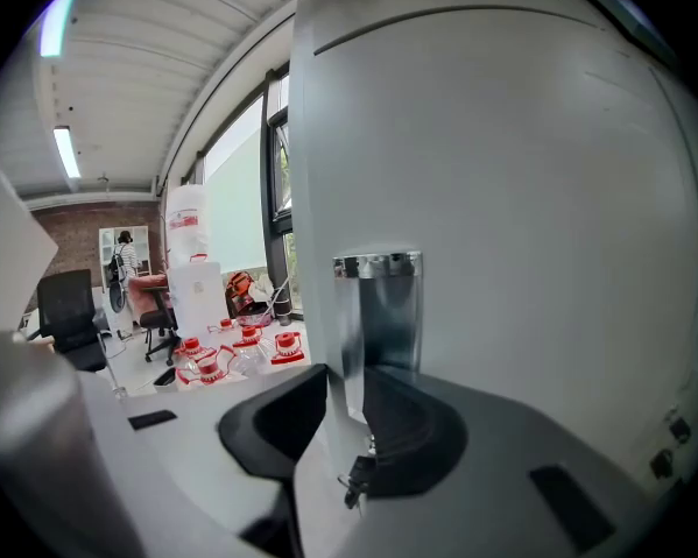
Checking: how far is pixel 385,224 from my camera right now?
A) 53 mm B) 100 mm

B

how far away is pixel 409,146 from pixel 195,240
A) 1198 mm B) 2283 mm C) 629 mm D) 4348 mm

A

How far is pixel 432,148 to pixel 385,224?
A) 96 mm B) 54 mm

B

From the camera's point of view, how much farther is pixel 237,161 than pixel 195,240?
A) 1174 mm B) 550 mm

B

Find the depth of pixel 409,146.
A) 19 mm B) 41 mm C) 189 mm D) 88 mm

D

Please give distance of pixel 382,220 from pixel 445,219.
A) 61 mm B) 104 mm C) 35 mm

C

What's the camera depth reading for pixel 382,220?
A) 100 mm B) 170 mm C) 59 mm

A

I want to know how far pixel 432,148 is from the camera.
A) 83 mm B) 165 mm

A

